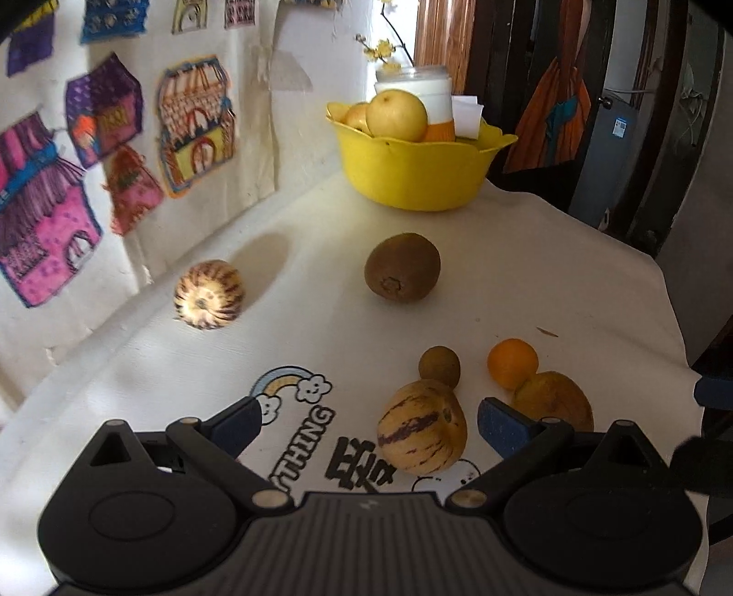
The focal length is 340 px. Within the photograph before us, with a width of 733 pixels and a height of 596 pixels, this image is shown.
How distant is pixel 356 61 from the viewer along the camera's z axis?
0.346m

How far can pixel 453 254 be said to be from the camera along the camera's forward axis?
1.043 ft

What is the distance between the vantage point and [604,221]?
1682 mm

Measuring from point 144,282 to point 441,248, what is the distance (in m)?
0.266

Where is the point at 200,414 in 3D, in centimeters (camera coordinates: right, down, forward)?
(-10.6, 6.0, 18.8)

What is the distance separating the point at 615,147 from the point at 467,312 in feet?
5.754

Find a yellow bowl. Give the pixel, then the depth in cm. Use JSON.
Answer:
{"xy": [412, 174], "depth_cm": 30.8}

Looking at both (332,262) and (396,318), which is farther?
(332,262)

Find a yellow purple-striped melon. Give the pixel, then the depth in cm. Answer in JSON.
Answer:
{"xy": [422, 427], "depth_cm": 15.0}

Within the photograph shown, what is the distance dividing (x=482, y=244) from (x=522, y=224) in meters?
0.092

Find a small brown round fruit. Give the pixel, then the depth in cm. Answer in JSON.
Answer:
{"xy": [439, 366], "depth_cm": 20.4}

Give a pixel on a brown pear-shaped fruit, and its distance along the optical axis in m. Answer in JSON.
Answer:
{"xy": [555, 400], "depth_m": 0.154}

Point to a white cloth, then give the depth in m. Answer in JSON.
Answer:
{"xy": [527, 275], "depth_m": 0.307}

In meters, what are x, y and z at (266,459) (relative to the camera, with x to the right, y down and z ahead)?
(-0.058, 0.079, 0.174)

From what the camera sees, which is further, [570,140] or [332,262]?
[570,140]

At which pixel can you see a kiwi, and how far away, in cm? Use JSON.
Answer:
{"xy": [402, 267], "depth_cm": 24.0}

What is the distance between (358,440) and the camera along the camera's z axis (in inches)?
7.39

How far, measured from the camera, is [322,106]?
0.347 m

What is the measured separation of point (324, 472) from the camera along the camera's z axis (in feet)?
0.565

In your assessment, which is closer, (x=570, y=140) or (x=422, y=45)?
(x=422, y=45)

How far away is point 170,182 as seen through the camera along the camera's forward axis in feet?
0.679

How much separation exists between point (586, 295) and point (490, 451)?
213mm

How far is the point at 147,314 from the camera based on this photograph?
0.229m
